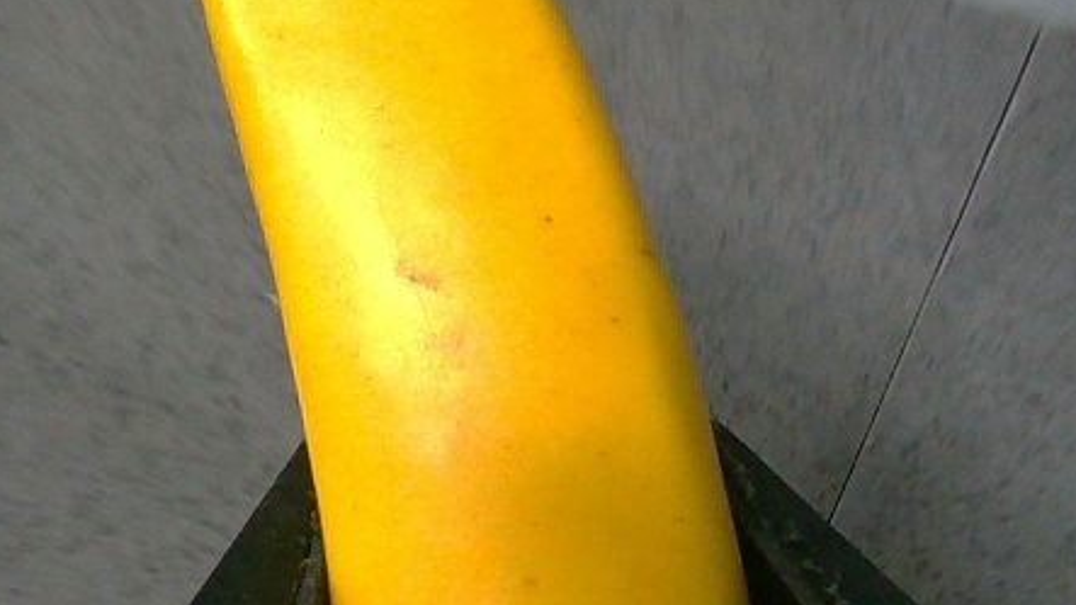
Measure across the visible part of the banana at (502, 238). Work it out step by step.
Real size ≈ 3.1 cm
Opposite edges: (276, 279), (642, 213)
Size in the image = sqrt((642 - 276)^2 + (279 - 213)^2) = 372 px
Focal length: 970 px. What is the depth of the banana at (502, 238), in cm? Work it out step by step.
Depth = focal length * real size / size in the image = 970 * 3.1 / 372 = 8.1 cm
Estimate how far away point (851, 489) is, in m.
0.23
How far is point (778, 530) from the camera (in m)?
0.08
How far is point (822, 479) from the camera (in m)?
0.23
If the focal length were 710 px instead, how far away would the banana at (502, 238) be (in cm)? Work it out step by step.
Depth = focal length * real size / size in the image = 710 * 3.1 / 372 = 5.9 cm
